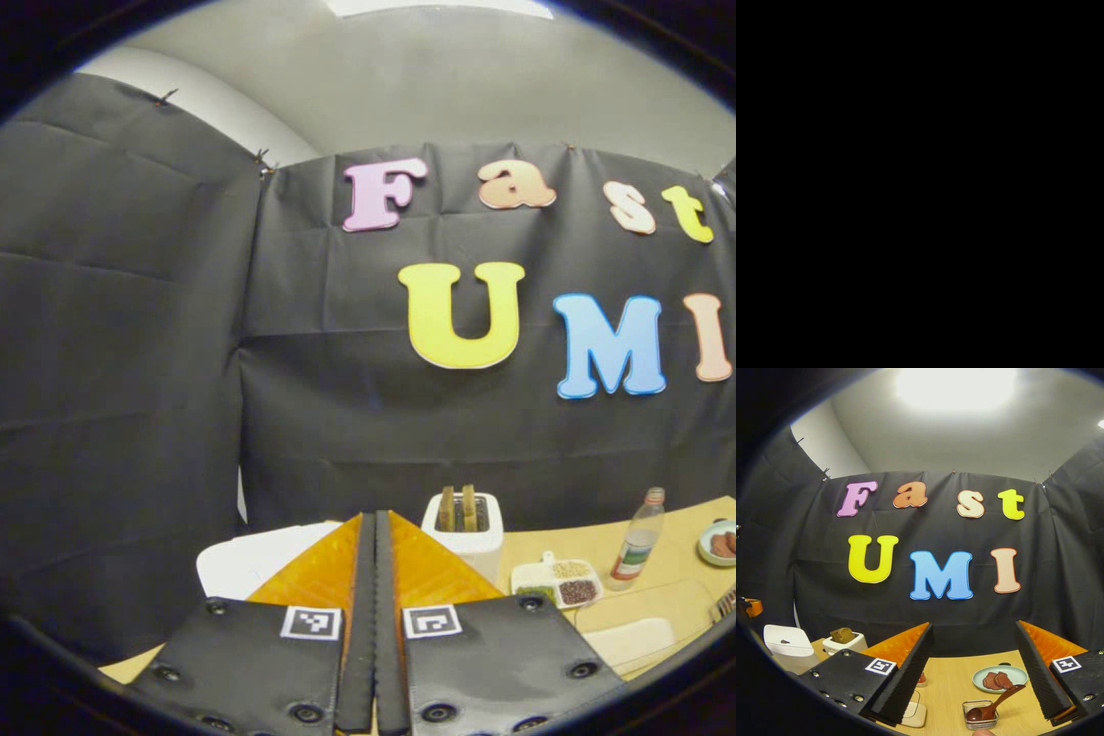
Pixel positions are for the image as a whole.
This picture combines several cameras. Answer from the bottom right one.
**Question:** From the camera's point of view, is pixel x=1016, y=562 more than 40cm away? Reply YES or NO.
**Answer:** YES

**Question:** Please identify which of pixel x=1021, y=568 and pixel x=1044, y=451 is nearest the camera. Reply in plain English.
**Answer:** Of pixel x=1021, y=568 and pixel x=1044, y=451, nearest the camera position is pixel x=1021, y=568.

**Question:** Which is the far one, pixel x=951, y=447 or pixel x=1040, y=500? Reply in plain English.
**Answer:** In terms of distance to the camera, between pixel x=951, y=447 and pixel x=1040, y=500 the larger belongs to pixel x=951, y=447.

